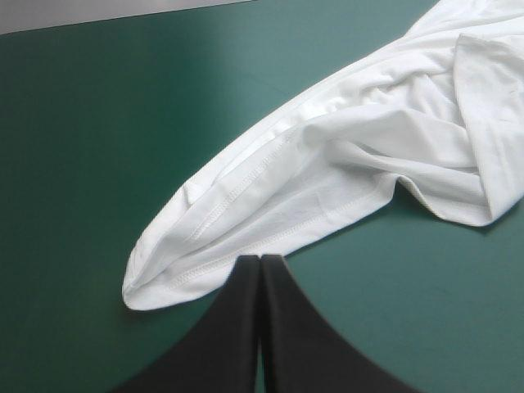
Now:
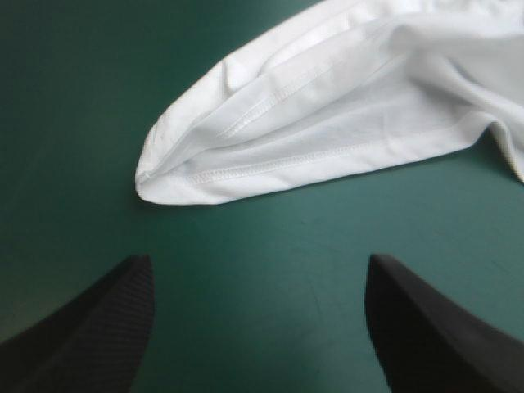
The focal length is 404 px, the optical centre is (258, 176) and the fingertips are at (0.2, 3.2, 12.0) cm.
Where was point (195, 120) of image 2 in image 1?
[164, 232]
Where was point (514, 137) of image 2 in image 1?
[421, 186]
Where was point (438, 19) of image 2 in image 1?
[334, 115]
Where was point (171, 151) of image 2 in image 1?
[148, 262]
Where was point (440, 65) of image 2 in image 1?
[348, 148]
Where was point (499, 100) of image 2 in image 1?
[401, 162]
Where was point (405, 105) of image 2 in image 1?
[333, 184]
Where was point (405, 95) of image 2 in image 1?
[330, 176]
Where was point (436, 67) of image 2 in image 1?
[346, 150]
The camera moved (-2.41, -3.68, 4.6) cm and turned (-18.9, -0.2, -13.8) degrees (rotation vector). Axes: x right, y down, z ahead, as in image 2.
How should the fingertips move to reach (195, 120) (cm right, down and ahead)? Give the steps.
In image 1: (164, 232)
Lens distortion: small
Without the rotation = (164, 232) rotated by (18.9, 0.2, 13.8) degrees = (169, 74)
Parallax in y = 74 − 120 = -46 px
Pixels from centre = 74 − 176 = -102 px
Depth = (focal length × move down − pixels from centre × move ahead) / parallax = (404 × (-3.68) − (-102) × 4.6) / (-46) = (-1486.72 − (-469.2)) / (-46) = -1017.52 / (-46) = 22.1 cm
Right of the camera = (x − centre x) × depth / focal length = (195 − 258) × 22.1 / 404 = -3.4 cm
Down from the camera = (y − centre y) × depth / focal length = (120 − 176) × 22.1 / 404 = -3.1 cm
From the fingertips = (right, down, depth) − fingertips = (-3.4, -3.1, 22.1) − (0.2, 3.2, 12.0) = (-3.6, -6.3, 10.1) cm
Between the fingers? no
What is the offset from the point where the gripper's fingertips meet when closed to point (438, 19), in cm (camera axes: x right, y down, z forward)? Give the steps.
In image 1: (334, 115)
Lens distortion: small
Without the rotation = (334, 115) rotated by (18.9, 0.2, 13.8) degrees = (374, -9)
Parallax in x = 374 − 438 = -64 px
Pixels from centre = 374 − 258 = 116 px
Depth = (focal length × move right − pixels from centre × move ahead) / parallax = (404 × (-2.41) − 116 × 4.6) / (-64) = (-973.64 − 533.6) / (-64) = -1507.24 / (-64) = 23.6 cm
Right of the camera = (x − centre x) × depth / focal length = (438 − 258) × 23.6 / 404 = 10.5 cm
Down from the camera = (y − centre y) × depth / focal length = (19 − 176) × 23.6 / 404 = -9.2 cm
From the fingertips = (right, down, depth) − fingertips = (10.5, -9.2, 23.6) − (0.2, 3.2, 12.0) = (10.3, -12.4, 11.6) cm
Between the fingers? no
